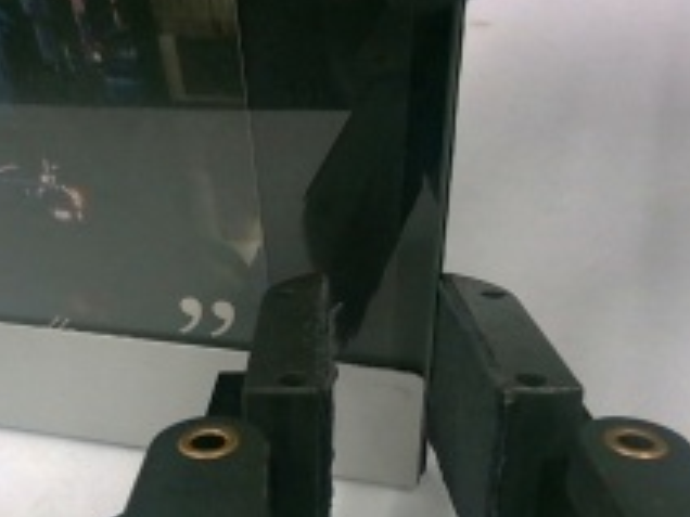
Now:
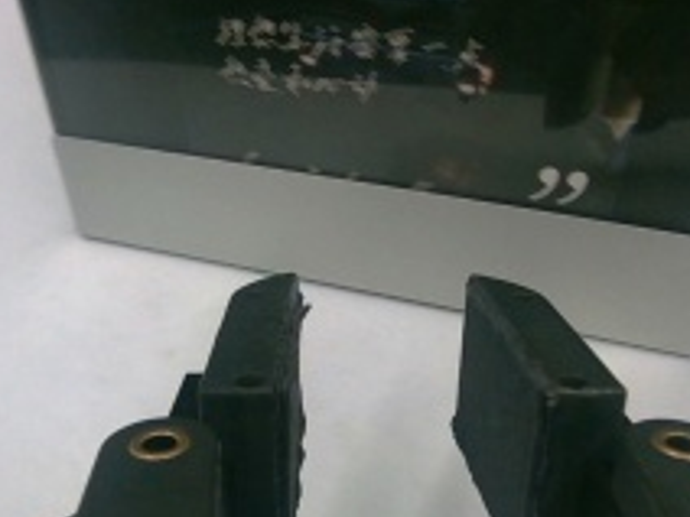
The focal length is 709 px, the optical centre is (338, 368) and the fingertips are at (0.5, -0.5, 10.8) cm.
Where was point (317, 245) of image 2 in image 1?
out of view
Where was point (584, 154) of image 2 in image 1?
[219, 282]
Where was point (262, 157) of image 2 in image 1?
out of view
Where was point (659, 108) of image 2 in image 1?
[283, 221]
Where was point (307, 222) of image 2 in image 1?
out of view
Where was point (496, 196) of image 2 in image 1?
[143, 331]
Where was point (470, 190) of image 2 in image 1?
[112, 325]
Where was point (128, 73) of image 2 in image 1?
out of view
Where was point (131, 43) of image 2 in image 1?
out of view
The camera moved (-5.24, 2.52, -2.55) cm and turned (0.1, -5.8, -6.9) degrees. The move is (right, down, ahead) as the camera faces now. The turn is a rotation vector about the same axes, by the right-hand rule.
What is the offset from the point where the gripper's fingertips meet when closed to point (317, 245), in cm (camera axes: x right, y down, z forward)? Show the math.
In image 1: out of view, so can't triangulate
Depth by eye ≈ 17.0 cm
Right of the camera = (x - centre x) * depth / focal length = (317 - 338) * 17.0 / 709 = -0.5 cm
Down from the camera = (y - centre y) * depth / focal length = (245 - 368) * 17.0 / 709 = -2.9 cm
From the fingertips = (right, down, depth) - fingertips = (-0.5, -2.9, 17.0) - (0.5, -0.5, 10.8) = (-1.0, -2.4, 6.2) cm
Between the fingers? no
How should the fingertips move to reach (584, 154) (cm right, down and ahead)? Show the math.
In image 1: (219, 282)
Lens distortion: small
Corrected for the turn = (219, 282) rotated by (-0.1, 5.8, 6.9) degrees = (303, 275)
Shift in x = 303 - 584 = -281 px
Pixels from centre = 303 - 338 = -35 px
Depth = (focal length * move right - pixels from centre * move ahead) / shift = (709 * (-5.24) - (-35) * (-2.55)) / (-281) = (-3715.16 - 89.25) / (-281) = -3804.41 / (-281) = 13.5 cm
Right of the camera = (x - centre x) * depth / focal length = (584 - 338) * 13.5 / 709 = 4.7 cm
Down from the camera = (y - centre y) * depth / focal length = (154 - 368) * 13.5 / 709 = -4.1 cm
From the fingertips = (right, down, depth) - fingertips = (4.7, -4.1, 13.5) - (0.5, -0.5, 10.8) = (4.2, -3.6, 2.7) cm
Between the fingers? no
